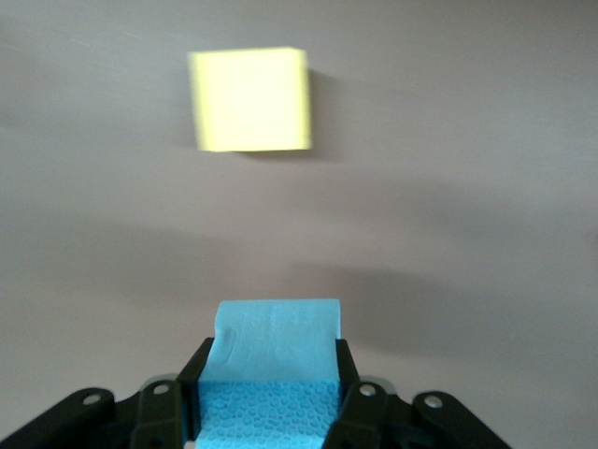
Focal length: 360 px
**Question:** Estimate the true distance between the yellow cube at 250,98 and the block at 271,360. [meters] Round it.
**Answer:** Around 0.16 meters, point to point.

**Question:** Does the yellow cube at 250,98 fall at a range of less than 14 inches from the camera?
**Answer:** yes

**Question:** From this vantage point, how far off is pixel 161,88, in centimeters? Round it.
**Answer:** It's about 29 centimeters away.

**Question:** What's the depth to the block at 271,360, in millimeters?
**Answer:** It's 130 millimeters away.

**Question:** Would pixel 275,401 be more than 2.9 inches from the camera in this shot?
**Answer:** yes

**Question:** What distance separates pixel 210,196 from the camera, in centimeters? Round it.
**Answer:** About 31 centimeters.

